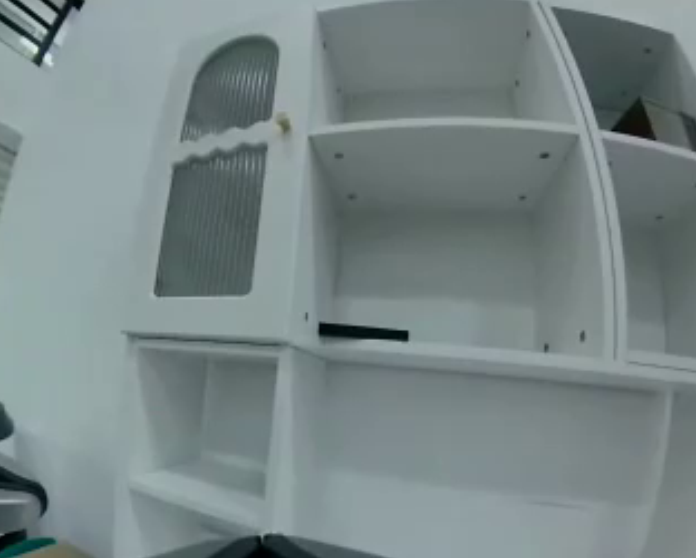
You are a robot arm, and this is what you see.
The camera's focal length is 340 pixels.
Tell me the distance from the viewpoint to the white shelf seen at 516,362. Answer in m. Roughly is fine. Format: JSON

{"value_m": 0.41}

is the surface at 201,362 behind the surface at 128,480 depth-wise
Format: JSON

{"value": true}

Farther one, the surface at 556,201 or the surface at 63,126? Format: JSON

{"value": "surface at 63,126"}

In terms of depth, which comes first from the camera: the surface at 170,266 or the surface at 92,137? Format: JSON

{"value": "surface at 170,266"}

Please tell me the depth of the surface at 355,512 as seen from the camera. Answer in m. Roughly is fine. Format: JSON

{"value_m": 0.59}

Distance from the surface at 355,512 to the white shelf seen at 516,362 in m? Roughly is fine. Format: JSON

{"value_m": 0.45}

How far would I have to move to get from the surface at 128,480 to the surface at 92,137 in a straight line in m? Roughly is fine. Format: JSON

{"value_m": 1.30}

